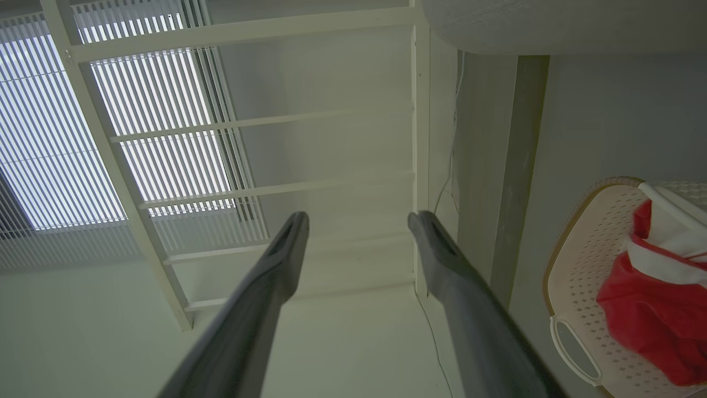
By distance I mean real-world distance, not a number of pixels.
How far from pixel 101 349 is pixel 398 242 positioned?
1.173 m

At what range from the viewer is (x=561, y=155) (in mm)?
502

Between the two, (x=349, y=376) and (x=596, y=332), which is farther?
(x=349, y=376)

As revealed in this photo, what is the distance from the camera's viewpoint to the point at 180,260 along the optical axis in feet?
3.122

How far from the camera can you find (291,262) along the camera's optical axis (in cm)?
8.3

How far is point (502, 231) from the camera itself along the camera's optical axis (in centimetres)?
72.5

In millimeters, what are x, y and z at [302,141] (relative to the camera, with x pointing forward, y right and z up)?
(926, -169, 193)

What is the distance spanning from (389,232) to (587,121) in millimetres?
683

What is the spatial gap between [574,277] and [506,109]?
1.259 feet

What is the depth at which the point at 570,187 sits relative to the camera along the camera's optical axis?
493 millimetres

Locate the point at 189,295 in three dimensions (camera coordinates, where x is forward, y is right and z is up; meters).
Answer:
(1.006, -0.612, -0.366)

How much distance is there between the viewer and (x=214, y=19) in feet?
2.284

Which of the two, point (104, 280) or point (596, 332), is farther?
point (104, 280)

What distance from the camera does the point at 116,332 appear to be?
98.0 cm

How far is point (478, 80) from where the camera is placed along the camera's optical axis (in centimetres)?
61.2

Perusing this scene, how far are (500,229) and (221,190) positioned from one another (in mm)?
890

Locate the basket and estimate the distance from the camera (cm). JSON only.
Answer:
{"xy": [585, 249], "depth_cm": 40.9}

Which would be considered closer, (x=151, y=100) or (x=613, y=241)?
(x=613, y=241)
